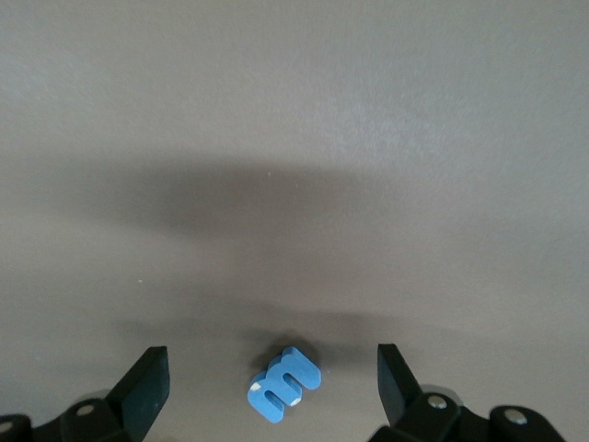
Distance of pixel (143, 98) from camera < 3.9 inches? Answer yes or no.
No
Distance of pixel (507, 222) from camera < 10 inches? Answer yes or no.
Yes
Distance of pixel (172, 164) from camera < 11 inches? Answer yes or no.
Yes
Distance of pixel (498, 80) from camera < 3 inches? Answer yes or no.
No
